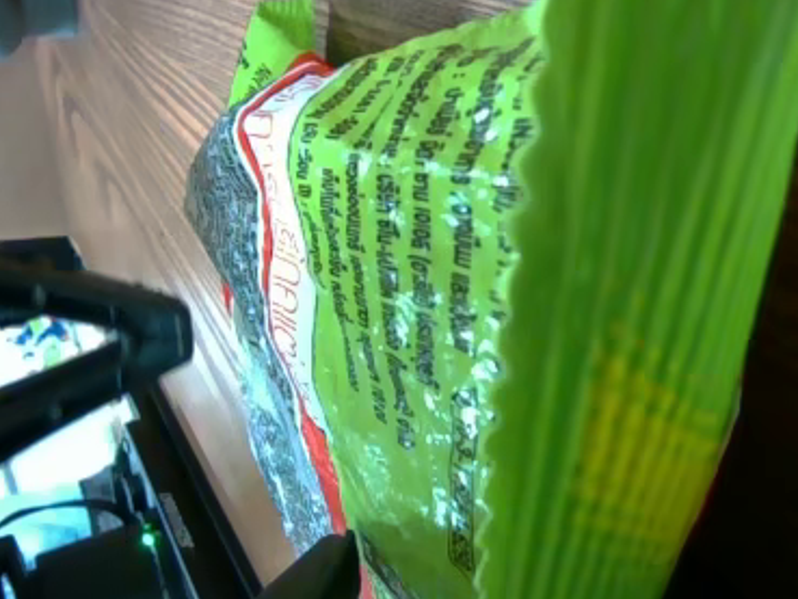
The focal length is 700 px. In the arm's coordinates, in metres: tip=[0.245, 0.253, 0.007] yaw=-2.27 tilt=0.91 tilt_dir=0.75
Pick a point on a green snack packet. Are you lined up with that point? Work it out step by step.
Green snack packet: at (450, 366)
Going straight down, the gripper lands at: (497, 568)
Gap right in the image ~ 0.010 m (measured in the arm's xy plane; from this camera angle, the point appears left of the landing spot)
Gap up in the image ~ 0.037 m
Image right, in the arm's axes = (cos(yaw), sin(yaw)) = (cos(-2.27), sin(-2.27)) = (-0.644, -0.765)
Image up, in the arm's axes = (-sin(yaw), cos(yaw)) = (0.765, -0.644)
Move = gap right * image right + gap up * image up = 0.010 * (-0.644, -0.765) + 0.037 * (0.765, -0.644) = (0.022, -0.031) m
New position = tip + move = (0.245, 0.253) + (0.022, -0.031) = (0.267, 0.222) m
Length of the move = sqrt(0.022**2 + (-0.031)**2) = 0.038 m
Lined up (within 0.02 m)? 0.038 >= 0.02, so no
